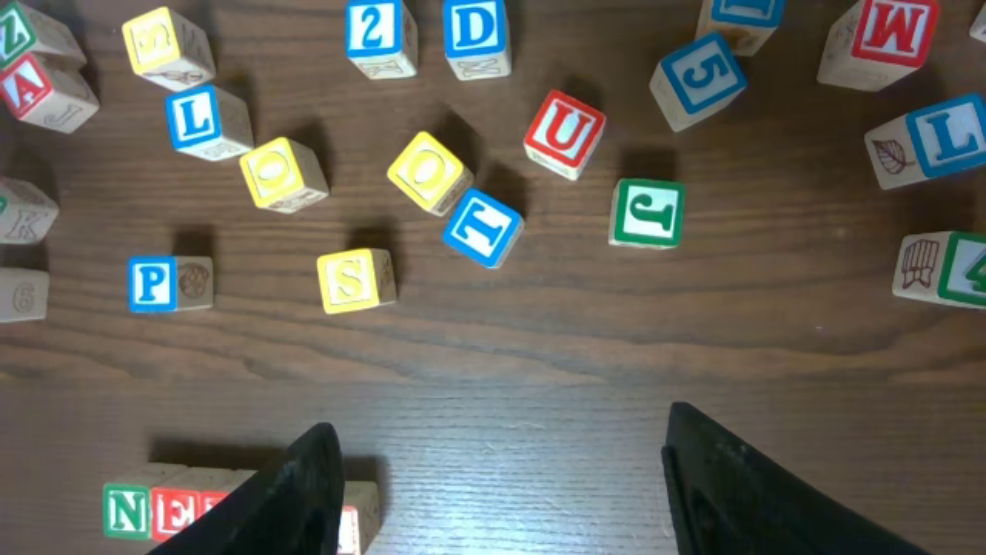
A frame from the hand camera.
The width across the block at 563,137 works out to 3.1 cm.
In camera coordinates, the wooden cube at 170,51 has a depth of 27.0 cm.
